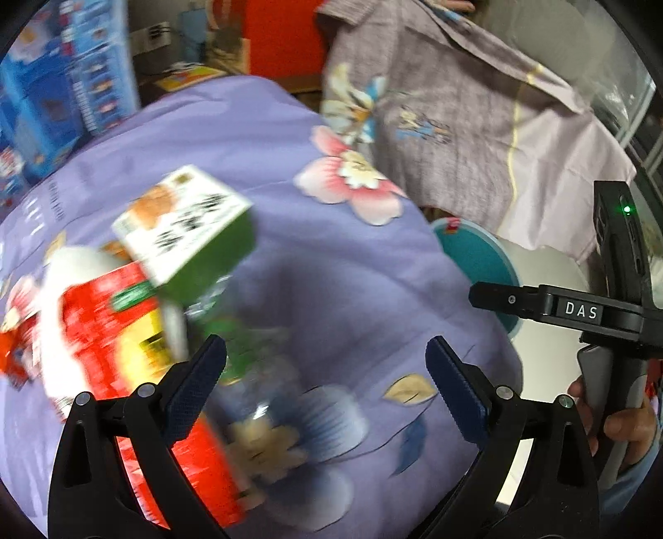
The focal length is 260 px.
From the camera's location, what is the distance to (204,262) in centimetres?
18.0

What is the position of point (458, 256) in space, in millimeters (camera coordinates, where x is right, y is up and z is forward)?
(263, 26, 449)

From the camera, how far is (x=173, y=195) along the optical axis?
186 millimetres

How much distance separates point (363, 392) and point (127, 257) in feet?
0.724

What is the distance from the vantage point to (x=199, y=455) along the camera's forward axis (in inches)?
4.43

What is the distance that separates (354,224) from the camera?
0.882ft

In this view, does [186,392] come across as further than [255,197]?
No

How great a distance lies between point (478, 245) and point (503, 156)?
245 millimetres

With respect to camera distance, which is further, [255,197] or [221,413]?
[255,197]

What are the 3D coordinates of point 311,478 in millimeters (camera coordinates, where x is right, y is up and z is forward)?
(-9, -165, 151)

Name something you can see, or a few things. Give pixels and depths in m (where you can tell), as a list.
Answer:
- purple floral cloth [331, 256]: 0.246 m
- clear plastic bottle [244, 331]
- green-sided carton [187, 232]: 0.171 m

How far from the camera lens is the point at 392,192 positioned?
0.292 meters

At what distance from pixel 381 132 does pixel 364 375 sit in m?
0.496

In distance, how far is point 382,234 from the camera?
26.8 centimetres

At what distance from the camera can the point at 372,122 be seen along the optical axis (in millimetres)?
510

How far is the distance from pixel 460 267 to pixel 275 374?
422 mm

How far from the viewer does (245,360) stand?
164mm

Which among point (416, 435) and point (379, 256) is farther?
point (379, 256)
